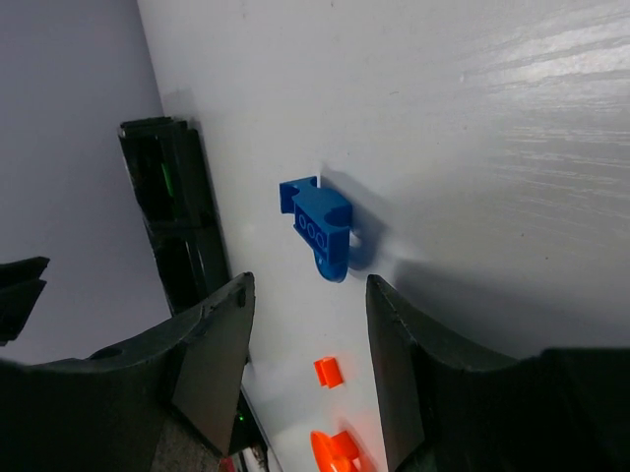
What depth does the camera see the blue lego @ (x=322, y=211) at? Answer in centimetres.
Approx. 15 cm.

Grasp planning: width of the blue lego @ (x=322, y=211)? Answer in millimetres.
Approx. 25 mm.

